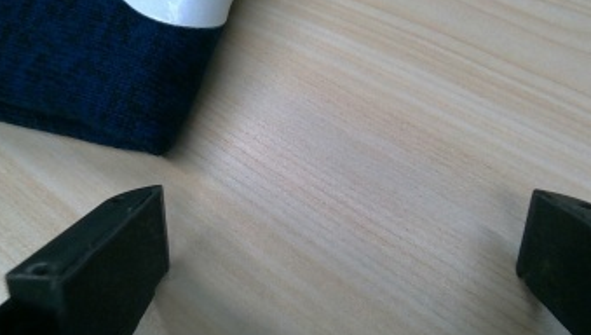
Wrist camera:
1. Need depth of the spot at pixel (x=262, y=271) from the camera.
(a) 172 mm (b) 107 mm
(b) 107 mm
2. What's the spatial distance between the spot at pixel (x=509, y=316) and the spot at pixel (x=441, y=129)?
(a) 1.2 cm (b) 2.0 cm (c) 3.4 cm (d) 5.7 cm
(d) 5.7 cm
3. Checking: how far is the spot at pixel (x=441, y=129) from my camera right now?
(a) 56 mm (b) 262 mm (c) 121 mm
(c) 121 mm
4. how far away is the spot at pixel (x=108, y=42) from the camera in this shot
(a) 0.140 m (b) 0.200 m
(a) 0.140 m
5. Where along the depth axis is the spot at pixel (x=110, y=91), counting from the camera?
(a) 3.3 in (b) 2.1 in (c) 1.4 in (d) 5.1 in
(d) 5.1 in
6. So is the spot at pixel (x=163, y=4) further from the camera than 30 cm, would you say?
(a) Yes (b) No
(b) No
